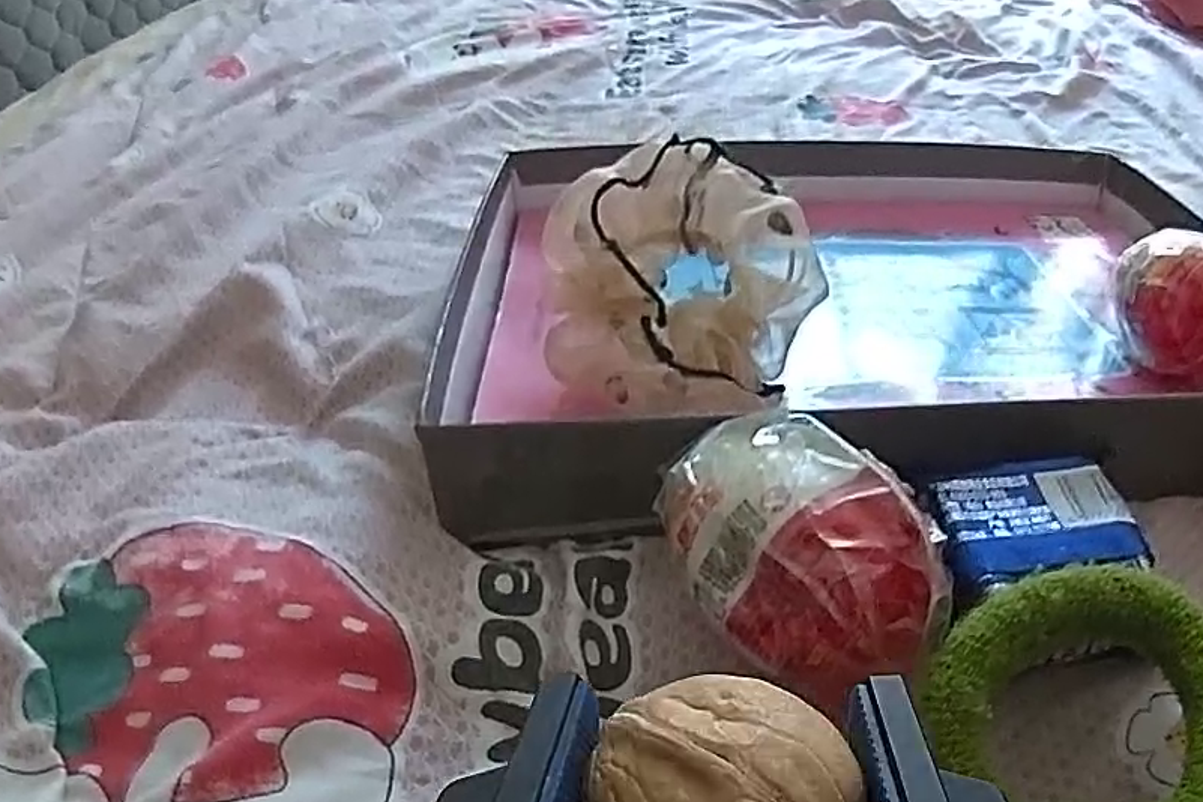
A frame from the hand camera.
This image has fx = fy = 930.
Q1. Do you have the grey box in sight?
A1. Yes.

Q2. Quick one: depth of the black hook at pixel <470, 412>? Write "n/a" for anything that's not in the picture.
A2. n/a

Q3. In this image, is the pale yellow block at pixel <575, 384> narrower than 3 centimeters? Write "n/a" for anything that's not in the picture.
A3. n/a

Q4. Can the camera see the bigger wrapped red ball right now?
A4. Yes.

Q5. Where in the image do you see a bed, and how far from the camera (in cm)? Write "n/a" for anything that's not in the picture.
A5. <144, 331>, 31.2 centimeters

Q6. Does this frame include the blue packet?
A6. Yes.

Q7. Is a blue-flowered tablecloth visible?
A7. No.

